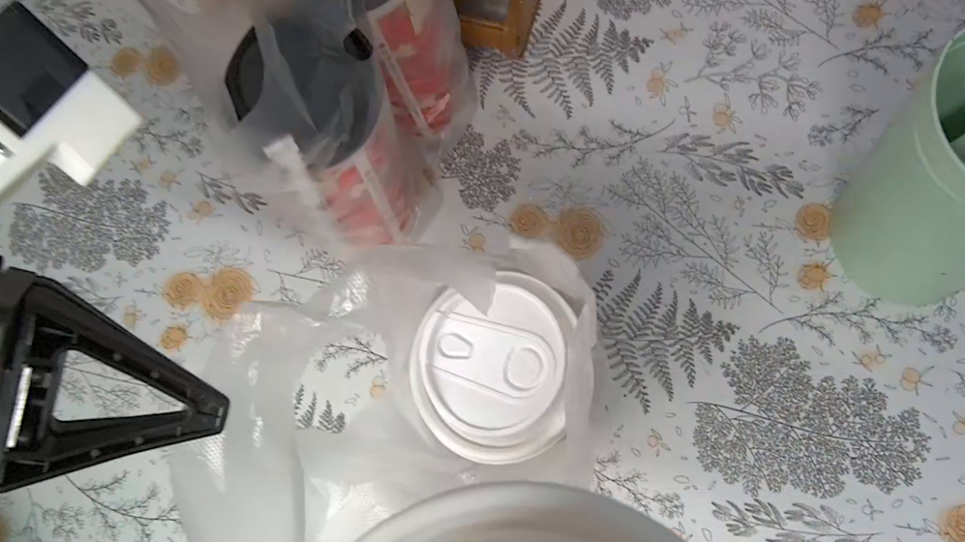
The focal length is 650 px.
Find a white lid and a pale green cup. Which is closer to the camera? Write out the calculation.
White lid: pixel (487, 357), depth ~ 30.6 cm
Pale green cup: pixel (925, 225), depth ~ 37.2 cm
Compare the depths: 30.6 < 37.2
Answer: white lid
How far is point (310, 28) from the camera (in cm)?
30.8
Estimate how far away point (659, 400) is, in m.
0.475
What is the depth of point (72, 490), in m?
0.525
